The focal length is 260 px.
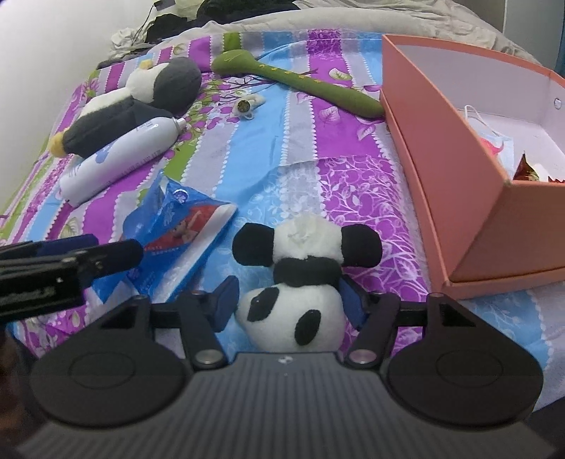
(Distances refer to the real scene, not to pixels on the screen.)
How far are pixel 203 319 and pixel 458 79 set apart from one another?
43.5 cm

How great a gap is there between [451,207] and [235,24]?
2.322ft

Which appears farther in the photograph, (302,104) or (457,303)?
(302,104)

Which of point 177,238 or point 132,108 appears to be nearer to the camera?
point 177,238

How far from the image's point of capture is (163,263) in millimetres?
204

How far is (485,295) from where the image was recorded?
0.15 metres

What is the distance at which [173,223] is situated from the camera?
204mm

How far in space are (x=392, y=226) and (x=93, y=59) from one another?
1.96m

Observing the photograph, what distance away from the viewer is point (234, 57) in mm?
503

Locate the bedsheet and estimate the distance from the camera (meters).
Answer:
(318, 148), 0.317 meters

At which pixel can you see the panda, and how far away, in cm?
(297, 282), 12.5 cm

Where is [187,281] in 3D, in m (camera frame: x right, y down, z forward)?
(-0.085, 0.054, 0.208)

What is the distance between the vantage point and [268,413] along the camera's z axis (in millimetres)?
40

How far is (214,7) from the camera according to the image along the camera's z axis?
76.1 centimetres

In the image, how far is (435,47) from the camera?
0.875 ft

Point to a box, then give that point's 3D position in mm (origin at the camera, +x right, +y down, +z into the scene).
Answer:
[470, 198], at (101, -11, 119)

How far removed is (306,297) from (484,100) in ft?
1.41

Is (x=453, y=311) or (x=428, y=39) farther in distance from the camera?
(x=428, y=39)

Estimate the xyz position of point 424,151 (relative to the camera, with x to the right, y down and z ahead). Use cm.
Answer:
(11.4, -5.5, 19.1)

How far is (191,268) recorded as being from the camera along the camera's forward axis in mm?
209
